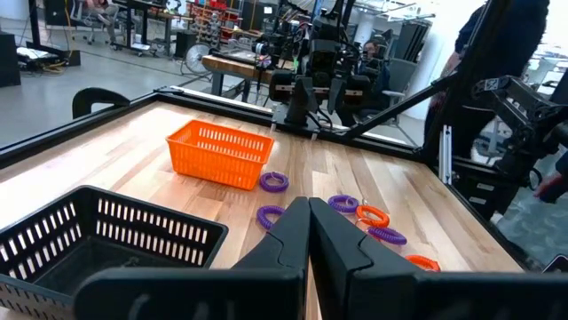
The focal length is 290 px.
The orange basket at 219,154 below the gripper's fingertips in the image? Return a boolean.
False
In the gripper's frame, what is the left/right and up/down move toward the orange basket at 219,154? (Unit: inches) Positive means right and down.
-4.2, 3.0
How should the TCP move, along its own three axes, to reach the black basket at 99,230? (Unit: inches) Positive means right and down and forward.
-8.0, 4.3, 6.1
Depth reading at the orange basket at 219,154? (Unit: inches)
16.4
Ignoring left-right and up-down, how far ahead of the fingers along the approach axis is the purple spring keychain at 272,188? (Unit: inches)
12.9
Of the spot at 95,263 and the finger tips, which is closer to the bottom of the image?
The spot at 95,263
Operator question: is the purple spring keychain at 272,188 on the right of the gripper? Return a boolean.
False
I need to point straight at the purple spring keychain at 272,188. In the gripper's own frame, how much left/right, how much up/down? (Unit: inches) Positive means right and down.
-1.3, 5.6
